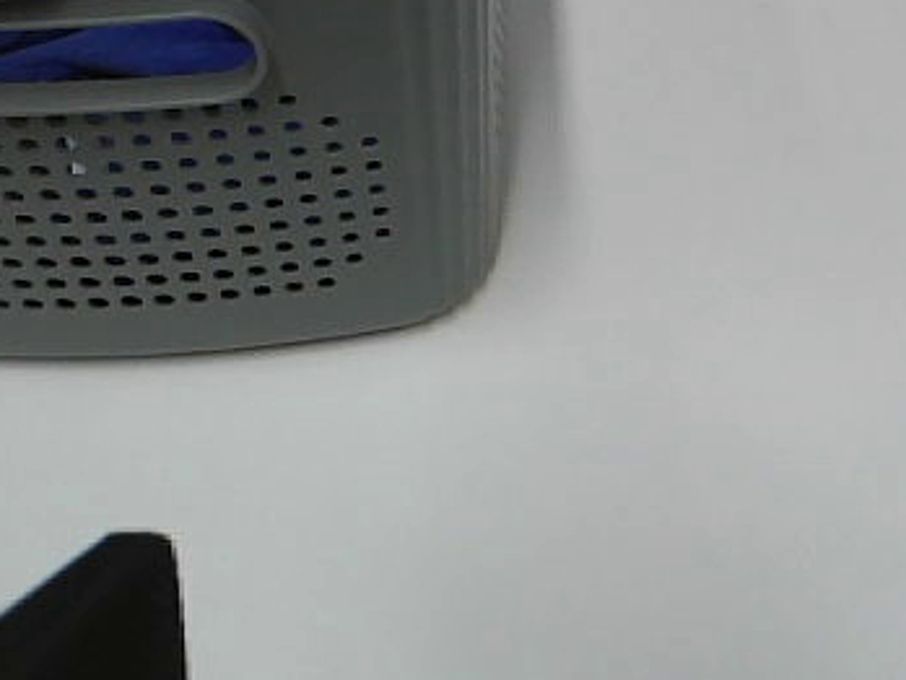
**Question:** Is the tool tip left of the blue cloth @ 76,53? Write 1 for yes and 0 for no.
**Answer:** 0

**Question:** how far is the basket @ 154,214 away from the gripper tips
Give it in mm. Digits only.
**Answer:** 290

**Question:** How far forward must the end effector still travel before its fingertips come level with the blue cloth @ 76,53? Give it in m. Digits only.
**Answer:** 0.23

